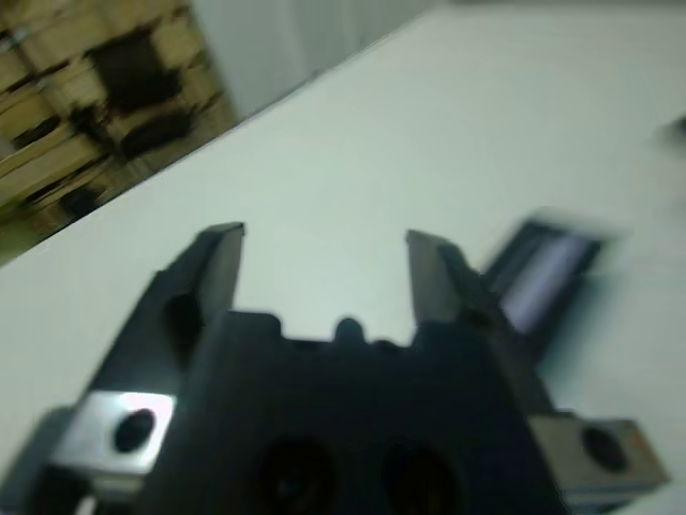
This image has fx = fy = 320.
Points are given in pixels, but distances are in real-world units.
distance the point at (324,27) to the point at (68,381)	288.3 cm.
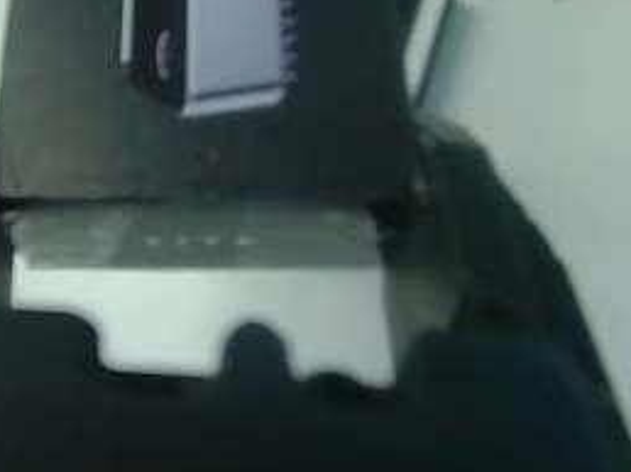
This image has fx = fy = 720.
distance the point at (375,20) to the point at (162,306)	14.7 cm.
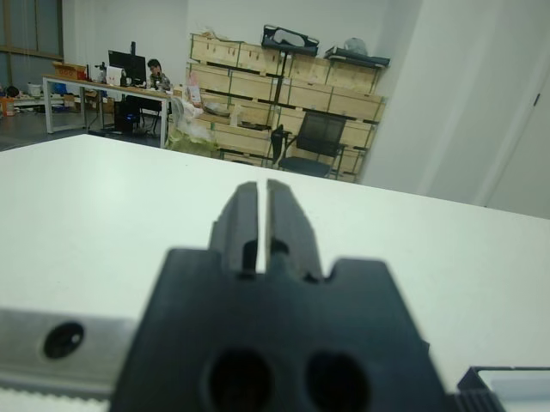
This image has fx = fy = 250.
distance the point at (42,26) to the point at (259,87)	362.8 cm.
